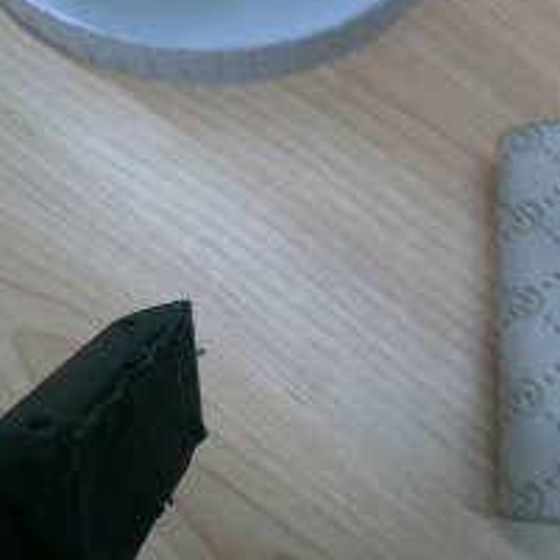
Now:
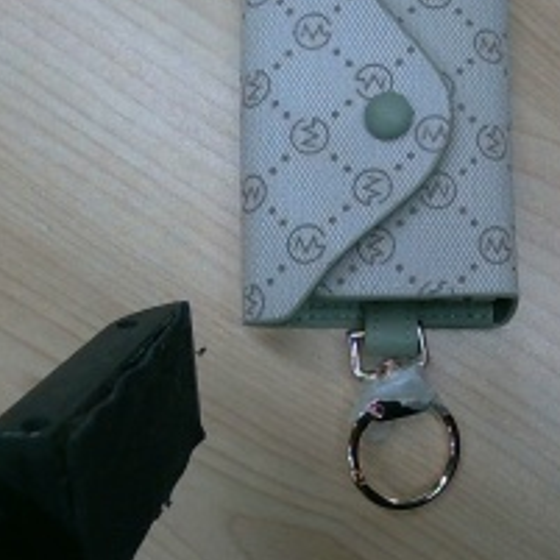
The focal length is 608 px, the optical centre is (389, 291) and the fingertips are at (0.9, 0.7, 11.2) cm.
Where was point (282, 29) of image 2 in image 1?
[551, 253]
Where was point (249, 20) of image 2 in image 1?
[516, 242]
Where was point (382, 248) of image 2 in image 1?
out of view
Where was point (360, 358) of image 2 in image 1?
out of view
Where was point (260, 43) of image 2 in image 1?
[530, 263]
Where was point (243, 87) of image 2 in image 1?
[508, 298]
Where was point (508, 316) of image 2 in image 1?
out of view
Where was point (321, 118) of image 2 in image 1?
out of view
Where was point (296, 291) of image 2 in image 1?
out of view
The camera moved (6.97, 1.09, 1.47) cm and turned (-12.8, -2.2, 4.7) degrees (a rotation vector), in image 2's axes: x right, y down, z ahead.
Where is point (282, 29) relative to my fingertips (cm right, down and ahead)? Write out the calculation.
In image 1: (551, 253)
Lens distortion: small
Without the rotation = (551, 253) rotated by (12.8, 2.2, -4.7) degrees = (574, 96)
Shift in x = 574 − 282 = 292 px
Pixels from centre = 574 − 389 = 185 px
Depth = (focal length × move right − pixels from centre × move ahead) ÷ shift = (608 × 6.97 − 185 × 1.47) ÷ 292 = (4237.76 − 271.95) ÷ 292 = 3965.81 ÷ 292 = 13.6 cm
Right of the camera = (x − centre x) × depth ÷ focal length = (282 − 389) × 13.6 ÷ 608 = -2.4 cm
Down from the camera = (y − centre y) × depth ÷ focal length = (29 − 291) × 13.6 ÷ 608 = -5.9 cm
Offset = (right, down, depth) − fingertips = (-2.4, -5.9, 13.6) − (0.9, 0.7, 11.2) = (-3.3, -6.6, 2.4) cm
Would the fingertips close on that exact spot? no
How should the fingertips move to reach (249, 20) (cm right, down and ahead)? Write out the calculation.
In image 1: (516, 242)
Lens distortion: small
Without the rotation = (516, 242) rotated by (12.8, 2.2, -4.7) degrees = (537, 87)
Shift in x = 537 − 249 = 288 px
Pixels from centre = 537 − 389 = 148 px
Depth = (focal length × move right − pixels from centre × move ahead) ÷ shift = (608 × 6.97 − 148 × 1.47) ÷ 288 = (4237.76 − 217.56) ÷ 288 = 4020.2 ÷ 288 = 14.0 cm
Right of the camera = (x − centre x) × depth ÷ focal length = (249 − 389) × 14.0 ÷ 608 = -3.2 cm
Down from the camera = (y − centre y) × depth ÷ focal length = (20 − 291) × 14.0 ÷ 608 = -6.2 cm
Offset = (right, down, depth) − fingertips = (-3.2, -6.2, 14.0) − (0.9, 0.7, 11.2) = (-4.1, -6.9, 2.8) cm
Would the fingertips close on that exact spot? no
